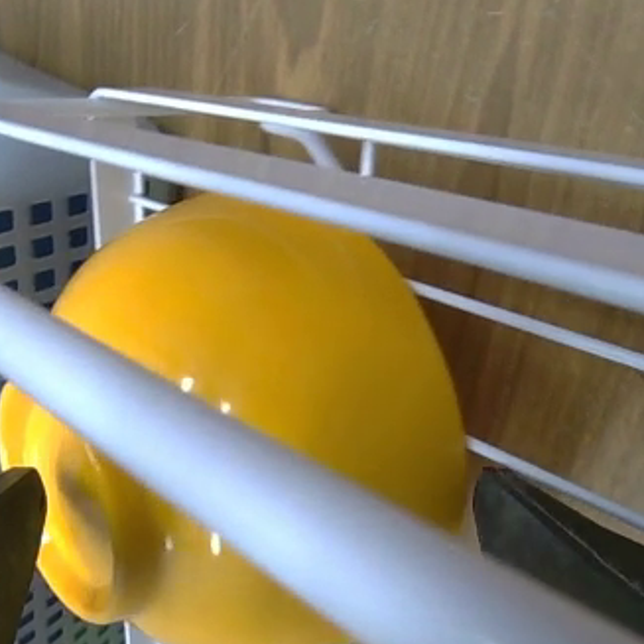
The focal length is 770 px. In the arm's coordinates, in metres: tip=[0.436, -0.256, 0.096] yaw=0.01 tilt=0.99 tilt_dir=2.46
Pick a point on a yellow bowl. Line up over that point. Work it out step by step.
Yellow bowl: at (278, 318)
Spot straight below the gripper: (257, 484)
Offset right in the picture ≈ 0.005 m
Offset up in the picture ≈ 0.033 m
Picture right, in the arm's axes = (cos(yaw), sin(yaw)) = (cos(0.01), sin(0.01)) = (1.000, 0.010)
Picture up, in the arm's axes = (-sin(yaw), cos(yaw)) = (-0.010, 1.000)
Move = offset right × picture right + offset up × picture up = 0.005 × (1.000, 0.010) + 0.033 × (-0.010, 1.000) = (0.005, 0.033) m
Target = tip + move = (0.436, -0.256) + (0.005, 0.033) = (0.441, -0.223) m
Distance to move = √(0.005² + 0.033²) = 0.033 m
Lined up already (within 0.02 m)? 0.033 ≥ 0.02, so no
